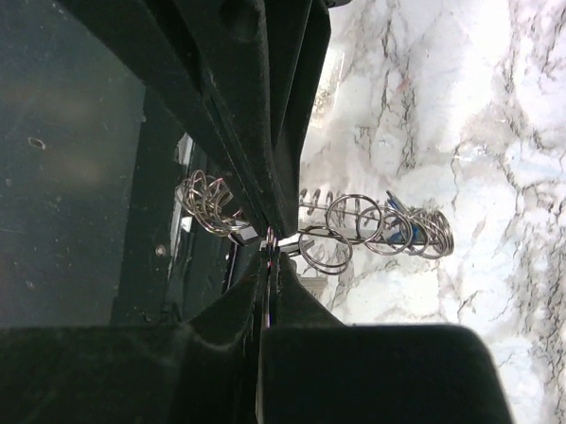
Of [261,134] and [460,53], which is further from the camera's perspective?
[460,53]

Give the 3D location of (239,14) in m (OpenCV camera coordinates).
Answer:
(-0.009, -0.040, 0.076)

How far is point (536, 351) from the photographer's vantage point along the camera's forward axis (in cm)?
30.4

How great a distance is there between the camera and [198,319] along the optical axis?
84 millimetres

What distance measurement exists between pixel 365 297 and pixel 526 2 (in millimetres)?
271

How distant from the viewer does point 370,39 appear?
0.314 m

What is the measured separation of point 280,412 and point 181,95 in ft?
0.268

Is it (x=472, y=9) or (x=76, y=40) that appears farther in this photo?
(x=76, y=40)

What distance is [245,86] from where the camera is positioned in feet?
0.292

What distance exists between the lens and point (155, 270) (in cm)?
39.8

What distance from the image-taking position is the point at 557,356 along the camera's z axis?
300 mm

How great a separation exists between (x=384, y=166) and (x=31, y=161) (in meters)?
0.396

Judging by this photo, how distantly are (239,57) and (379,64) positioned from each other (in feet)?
0.869

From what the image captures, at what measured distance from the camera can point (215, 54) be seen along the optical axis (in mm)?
83

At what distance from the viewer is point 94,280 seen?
425 millimetres

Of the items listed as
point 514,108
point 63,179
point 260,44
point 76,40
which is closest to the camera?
point 260,44

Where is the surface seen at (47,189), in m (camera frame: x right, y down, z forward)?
(-0.272, -0.026, 0.429)
